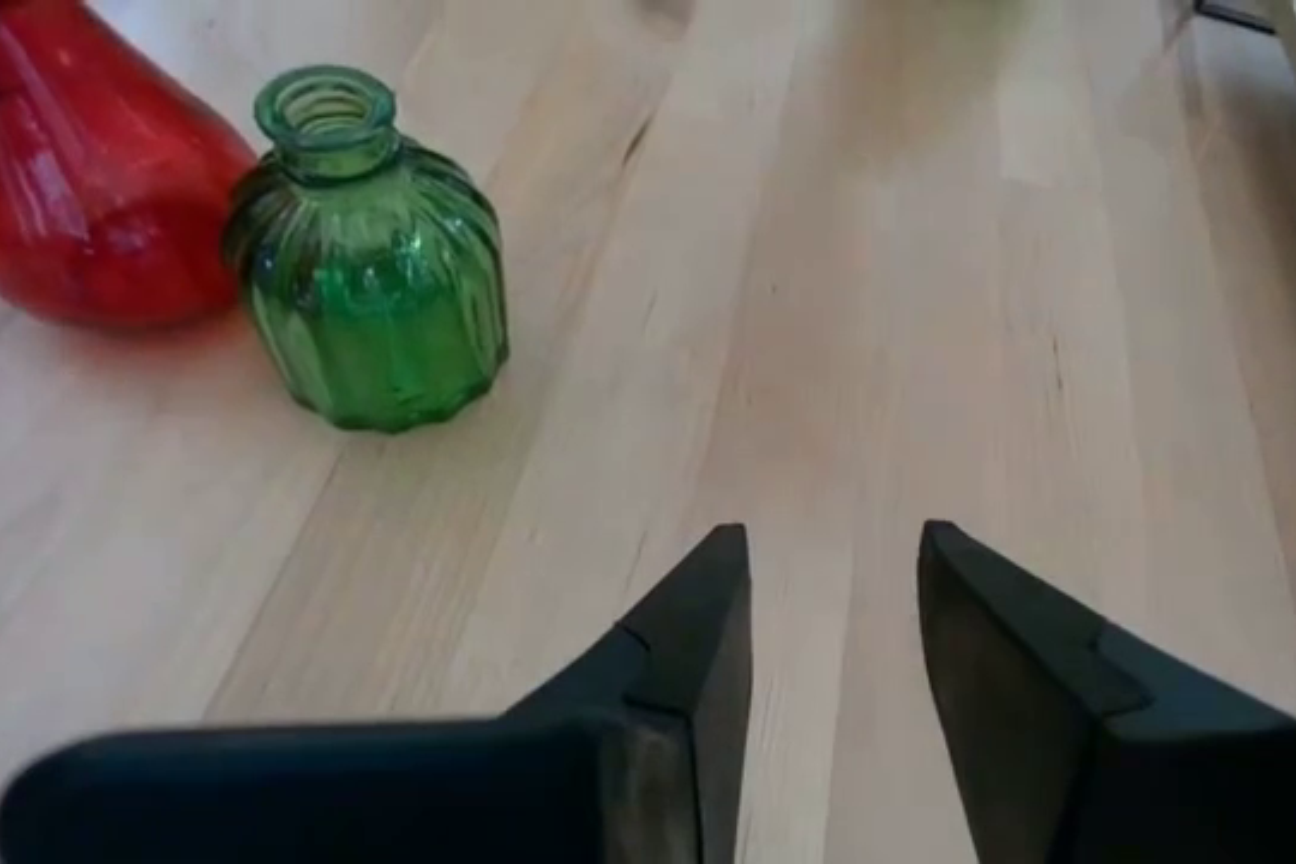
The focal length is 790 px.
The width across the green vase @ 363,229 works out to 6.0 centimetres.
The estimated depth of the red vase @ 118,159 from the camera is 18.7 centimetres.
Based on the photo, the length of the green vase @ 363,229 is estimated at 8.8 centimetres.
